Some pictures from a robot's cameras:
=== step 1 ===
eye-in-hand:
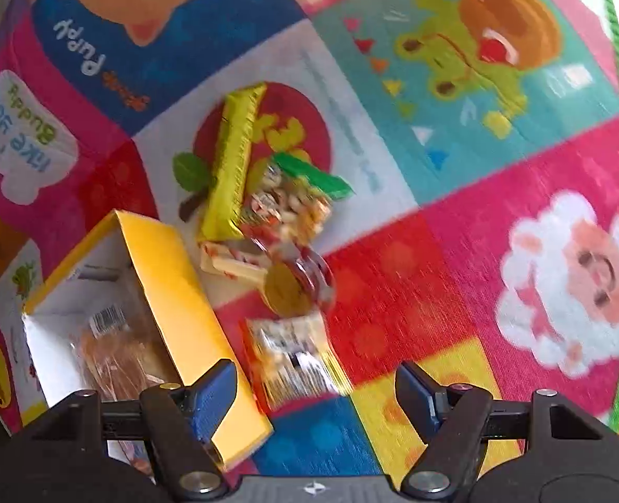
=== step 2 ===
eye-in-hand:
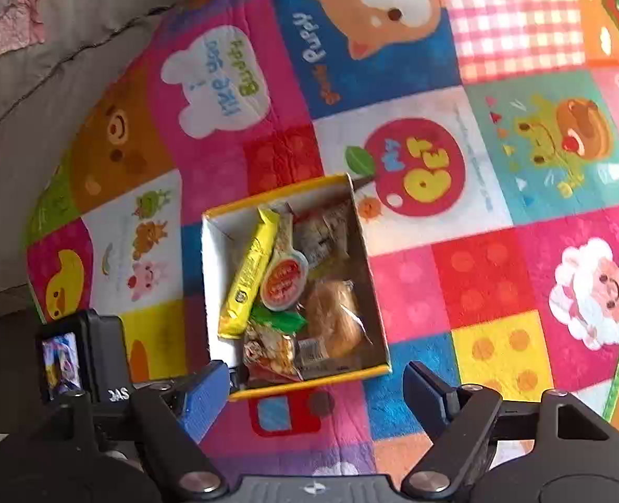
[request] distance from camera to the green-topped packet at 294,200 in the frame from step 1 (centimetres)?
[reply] 26.9 cm
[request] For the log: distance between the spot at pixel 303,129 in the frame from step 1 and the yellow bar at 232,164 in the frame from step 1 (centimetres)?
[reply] 6.2 cm
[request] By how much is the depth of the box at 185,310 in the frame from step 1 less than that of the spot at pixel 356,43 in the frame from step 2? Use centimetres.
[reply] 14.3 cm
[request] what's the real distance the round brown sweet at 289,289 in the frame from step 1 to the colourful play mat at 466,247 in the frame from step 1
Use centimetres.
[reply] 12.2 cm
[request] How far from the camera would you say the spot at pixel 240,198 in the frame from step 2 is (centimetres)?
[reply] 48.4 cm
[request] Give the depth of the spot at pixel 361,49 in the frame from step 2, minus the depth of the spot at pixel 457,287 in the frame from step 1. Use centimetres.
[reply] 16.4 cm
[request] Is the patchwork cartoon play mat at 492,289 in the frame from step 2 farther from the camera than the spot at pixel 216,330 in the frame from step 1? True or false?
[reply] true
